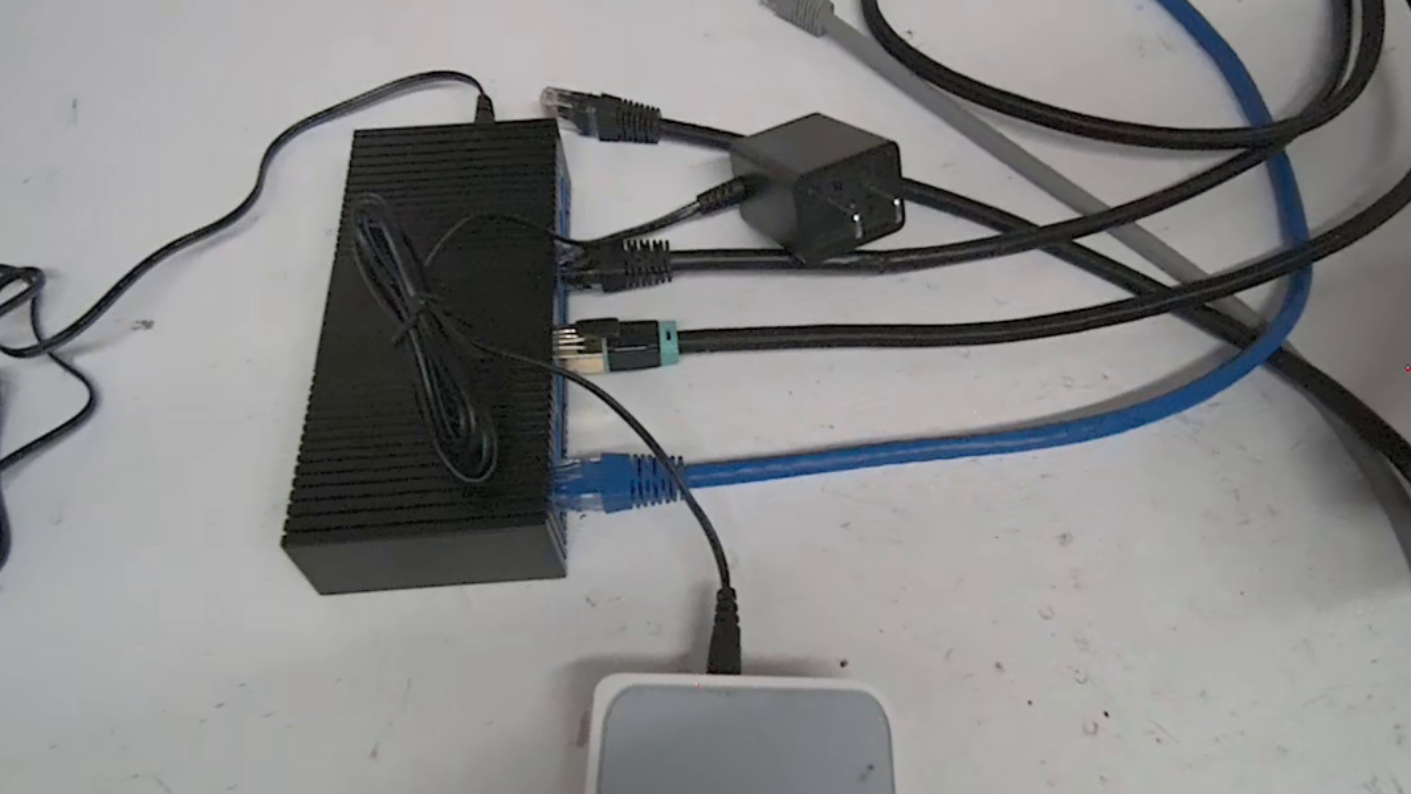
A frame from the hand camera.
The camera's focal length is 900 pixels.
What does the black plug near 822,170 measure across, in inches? Maybe 2.0 in.
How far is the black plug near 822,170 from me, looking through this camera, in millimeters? The camera is 267 mm from the black plug near 822,170.
